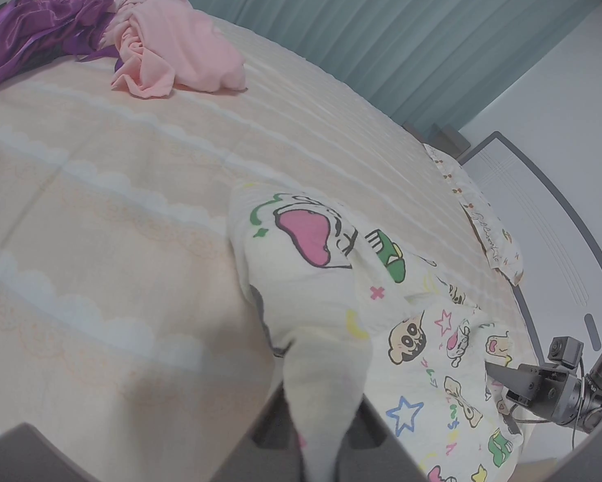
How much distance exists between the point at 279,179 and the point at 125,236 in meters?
0.132

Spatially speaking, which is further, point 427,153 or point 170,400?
point 427,153

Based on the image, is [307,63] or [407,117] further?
[407,117]

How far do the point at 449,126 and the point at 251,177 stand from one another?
184.0 centimetres

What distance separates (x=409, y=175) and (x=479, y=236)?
409 millimetres

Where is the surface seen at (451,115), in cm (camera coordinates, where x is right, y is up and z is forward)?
(112.7, 99.0, 126.2)

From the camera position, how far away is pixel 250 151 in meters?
0.194

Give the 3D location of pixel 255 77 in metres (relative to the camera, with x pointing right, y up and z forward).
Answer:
(-0.088, 0.300, 0.333)

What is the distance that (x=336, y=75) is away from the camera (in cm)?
112.9

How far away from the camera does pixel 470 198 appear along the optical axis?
0.705 m

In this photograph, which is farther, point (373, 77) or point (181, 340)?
point (373, 77)

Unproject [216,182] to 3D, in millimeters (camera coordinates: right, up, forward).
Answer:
(-64, 45, 154)

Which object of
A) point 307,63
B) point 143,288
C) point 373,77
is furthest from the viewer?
point 373,77

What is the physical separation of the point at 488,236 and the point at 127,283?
0.882 metres

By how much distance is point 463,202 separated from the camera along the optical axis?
71.0 centimetres

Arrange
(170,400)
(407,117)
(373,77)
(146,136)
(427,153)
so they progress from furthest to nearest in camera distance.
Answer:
(407,117), (373,77), (427,153), (146,136), (170,400)

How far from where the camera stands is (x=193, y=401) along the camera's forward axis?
0.074 m

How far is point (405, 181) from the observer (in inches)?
16.62

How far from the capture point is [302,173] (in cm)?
21.7

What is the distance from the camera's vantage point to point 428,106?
4.107 feet

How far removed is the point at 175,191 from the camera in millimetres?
132

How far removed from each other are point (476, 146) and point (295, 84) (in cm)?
143.4

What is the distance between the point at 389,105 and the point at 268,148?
59.43 inches
